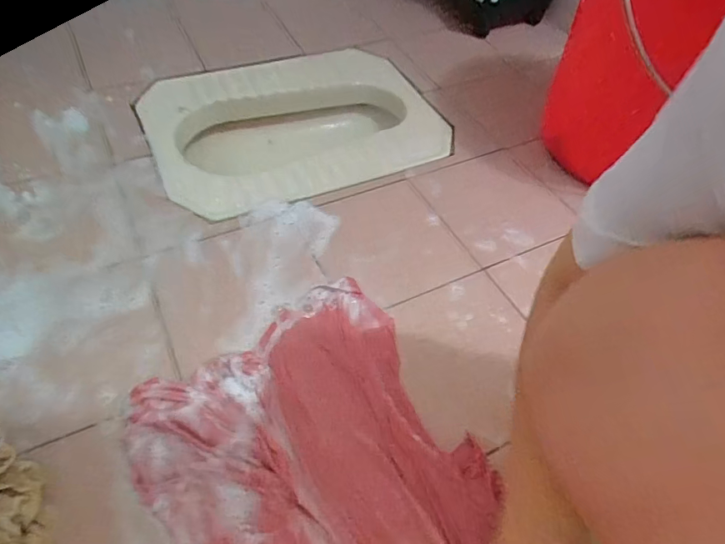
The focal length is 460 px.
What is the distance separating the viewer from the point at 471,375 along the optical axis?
1.728ft

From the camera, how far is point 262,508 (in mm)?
428

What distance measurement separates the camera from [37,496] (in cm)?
39.2

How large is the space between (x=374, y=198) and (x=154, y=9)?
614 mm

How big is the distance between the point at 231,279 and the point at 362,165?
0.290 metres

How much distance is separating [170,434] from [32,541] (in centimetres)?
12.6

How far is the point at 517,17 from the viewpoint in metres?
1.072

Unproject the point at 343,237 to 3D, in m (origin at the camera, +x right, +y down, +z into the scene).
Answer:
(-0.026, -0.048, 0.644)

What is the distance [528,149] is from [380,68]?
0.313m

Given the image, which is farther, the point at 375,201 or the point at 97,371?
the point at 375,201

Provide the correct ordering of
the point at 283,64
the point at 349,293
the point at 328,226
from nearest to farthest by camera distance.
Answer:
the point at 349,293
the point at 328,226
the point at 283,64

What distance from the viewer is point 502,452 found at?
47.8 centimetres

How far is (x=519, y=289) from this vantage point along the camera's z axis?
0.606m

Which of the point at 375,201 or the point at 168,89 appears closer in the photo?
the point at 375,201

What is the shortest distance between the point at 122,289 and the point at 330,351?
26.0cm

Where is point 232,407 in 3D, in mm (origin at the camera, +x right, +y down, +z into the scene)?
(-134, 139, 475)

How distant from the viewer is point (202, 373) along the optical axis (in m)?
0.498

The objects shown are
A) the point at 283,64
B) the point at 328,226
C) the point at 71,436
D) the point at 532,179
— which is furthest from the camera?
the point at 283,64

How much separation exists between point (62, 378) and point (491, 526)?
1.490 ft

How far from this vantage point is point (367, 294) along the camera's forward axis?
0.585 meters

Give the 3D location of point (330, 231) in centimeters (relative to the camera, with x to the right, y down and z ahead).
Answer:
(-4.5, -5.7, 64.8)

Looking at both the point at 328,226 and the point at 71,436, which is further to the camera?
the point at 328,226

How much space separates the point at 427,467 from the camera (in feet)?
1.499
